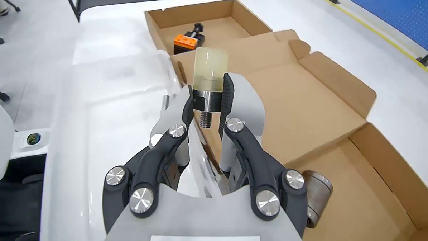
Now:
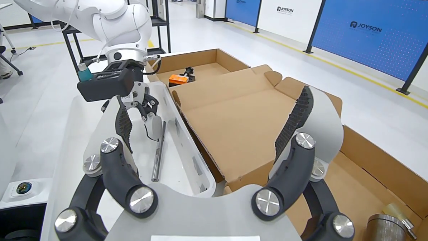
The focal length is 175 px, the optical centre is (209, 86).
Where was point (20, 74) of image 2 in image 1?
[18, 10]
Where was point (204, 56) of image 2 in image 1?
[217, 8]
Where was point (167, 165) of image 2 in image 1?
hidden
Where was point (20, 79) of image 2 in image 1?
[19, 16]
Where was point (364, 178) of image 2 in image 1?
[375, 179]
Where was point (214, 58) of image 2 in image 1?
[229, 11]
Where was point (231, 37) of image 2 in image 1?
out of view
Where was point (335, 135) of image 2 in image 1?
moved
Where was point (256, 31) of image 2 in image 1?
out of view
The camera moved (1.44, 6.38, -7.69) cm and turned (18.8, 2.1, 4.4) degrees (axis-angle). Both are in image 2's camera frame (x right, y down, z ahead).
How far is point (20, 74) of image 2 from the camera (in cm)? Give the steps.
In image 1: (18, 10)
Lens distortion: too large to triangulate
Depth by eye ≈ 209.2 cm
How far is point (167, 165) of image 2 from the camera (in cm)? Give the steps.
In image 1: hidden, so can't triangulate
Depth by eye ≈ 34.8 cm
